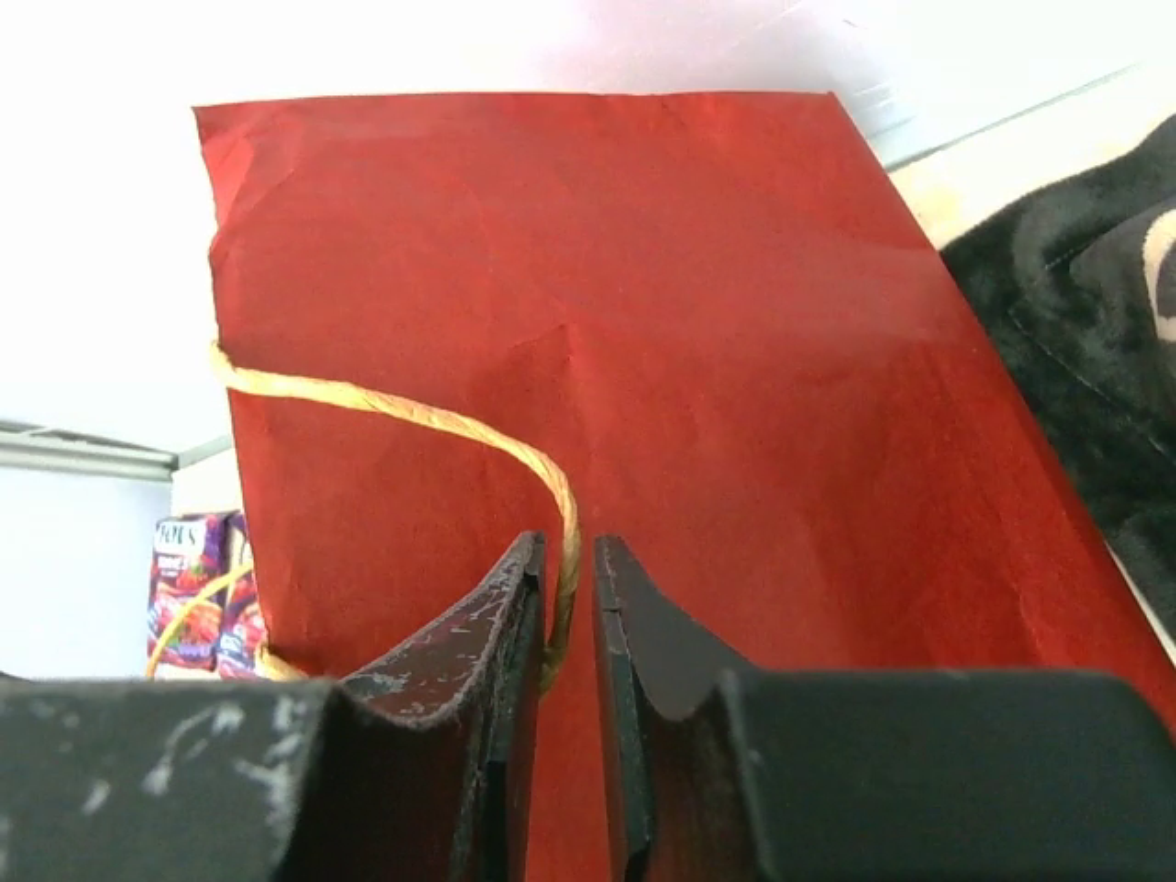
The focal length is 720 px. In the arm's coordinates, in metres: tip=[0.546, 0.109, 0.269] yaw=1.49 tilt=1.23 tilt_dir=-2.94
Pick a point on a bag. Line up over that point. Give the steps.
Bag: pixel (684, 293)
Going straight down, the gripper lands at: (705, 566)
Error right in the picture ≈ -0.012 m
Error up in the picture ≈ 0.091 m
Picture right, in the arm's axes = (cos(yaw), sin(yaw)) = (cos(1.49), sin(1.49)) = (0.081, 0.997)
Picture up, in the arm's axes = (-sin(yaw), cos(yaw)) = (-0.997, 0.081)
Move = error right × picture right + error up × picture up = -0.012 × (0.081, 0.997) + 0.091 × (-0.997, 0.081) = (-0.092, -0.005) m
Target = tip + move = (0.546, 0.109) + (-0.092, -0.005) = (0.454, 0.104) m
Length of the move = √((-0.092)² + (-0.005)²) = 0.092 m
Already lined up (within 0.02 m)? 0.092 ≥ 0.02, so no
